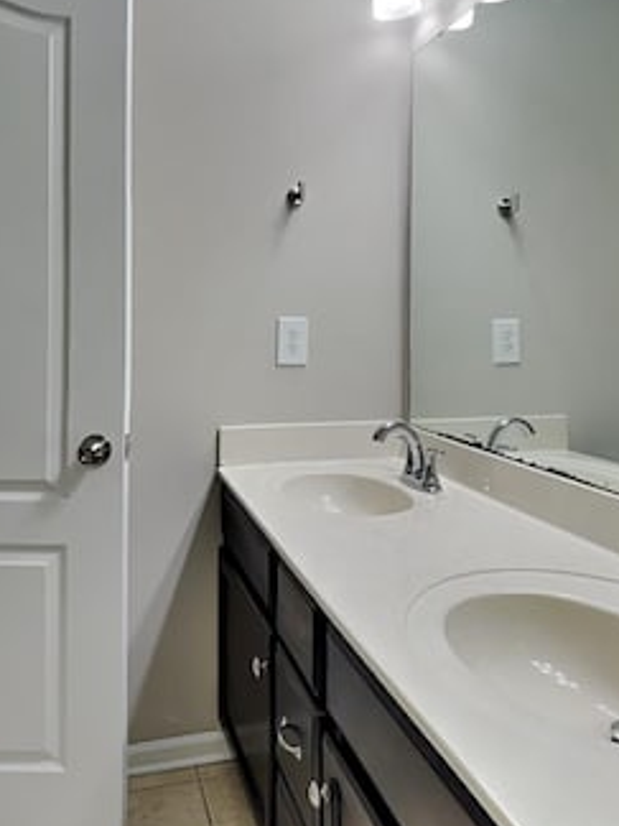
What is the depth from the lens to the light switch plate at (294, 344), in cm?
212.3
